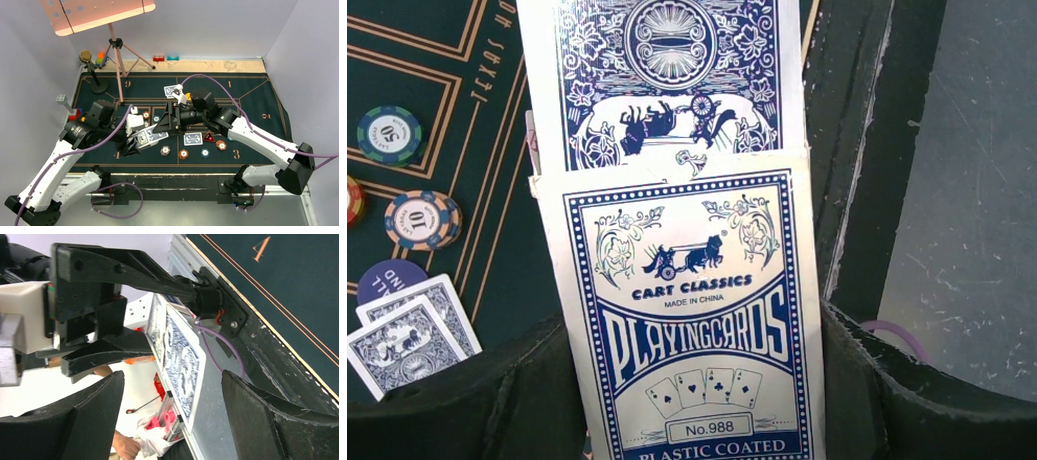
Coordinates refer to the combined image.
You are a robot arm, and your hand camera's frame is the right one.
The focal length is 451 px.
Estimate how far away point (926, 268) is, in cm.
38.6
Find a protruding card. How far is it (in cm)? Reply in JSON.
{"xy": [666, 69], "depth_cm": 10.3}
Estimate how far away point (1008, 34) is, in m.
0.411
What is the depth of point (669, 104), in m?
0.104
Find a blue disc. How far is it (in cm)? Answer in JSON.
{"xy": [388, 282], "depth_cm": 31.3}
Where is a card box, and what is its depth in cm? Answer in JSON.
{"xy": [682, 329], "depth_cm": 10.9}
